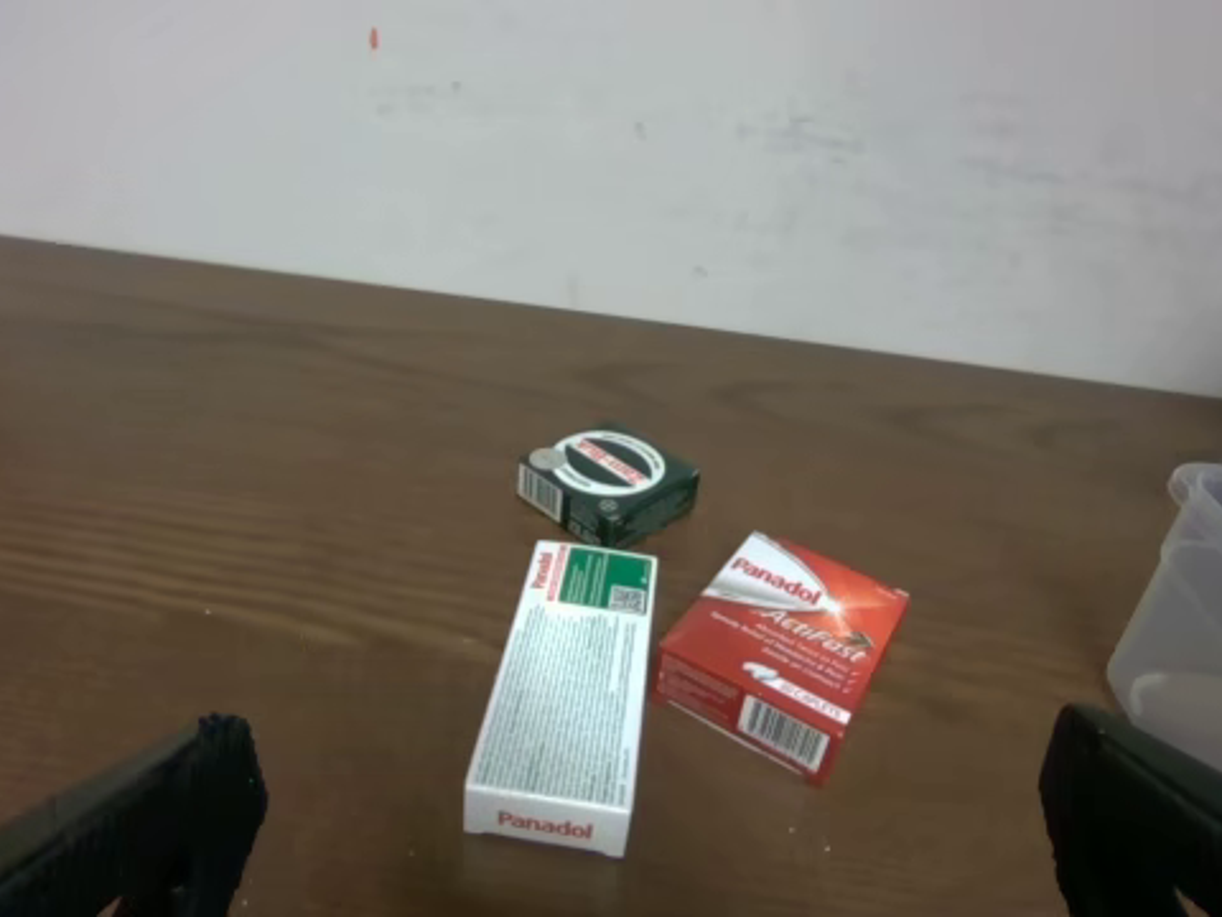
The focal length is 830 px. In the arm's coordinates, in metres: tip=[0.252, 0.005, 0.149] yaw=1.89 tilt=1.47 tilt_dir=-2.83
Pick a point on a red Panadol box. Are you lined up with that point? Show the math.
Red Panadol box: at (775, 645)
Where the gripper would land if lowered vertically: below the picture
Gap right in the picture ≈ 0.070 m
Gap up in the picture ≈ 0.157 m
Picture right, in the arm's axes = (cos(yaw), sin(yaw)) = (cos(1.89), sin(1.89)) = (-0.314, 0.949)
Picture up, in the arm's axes = (-sin(yaw), cos(yaw)) = (-0.949, -0.314)
Move = gap right × picture right + gap up × picture up = 0.070 × (-0.314, 0.949) + 0.157 × (-0.949, -0.314) = (-0.171, 0.017) m
Target = tip + move = (0.252, 0.005) + (-0.171, 0.017) = (0.081, 0.022) m
Distance to move = √((-0.171)² + 0.017²) = 0.172 m
Lined up (within 0.02 m)? 0.172 ≥ 0.02, so no
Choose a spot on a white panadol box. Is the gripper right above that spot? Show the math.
White panadol box: at (556, 752)
Where the gripper would land if lowered vertically: below the picture
Gap right in the picture ≈ -0.005 m
Gap up in the picture ≈ 0.107 m
Picture right, in the arm's axes = (cos(yaw), sin(yaw)) = (cos(1.89), sin(1.89)) = (-0.314, 0.949)
Picture up, in the arm's axes = (-sin(yaw), cos(yaw)) = (-0.949, -0.314)
Move = gap right × picture right + gap up × picture up = -0.005 × (-0.314, 0.949) + 0.107 × (-0.949, -0.314) = (-0.100, -0.038) m
Target = tip + move = (0.252, 0.005) + (-0.100, -0.038) = (0.152, -0.033) m
Distance to move = √((-0.100)² + (-0.038)²) = 0.107 m
Lined up (within 0.02 m)? 0.107 ≥ 0.02, so no
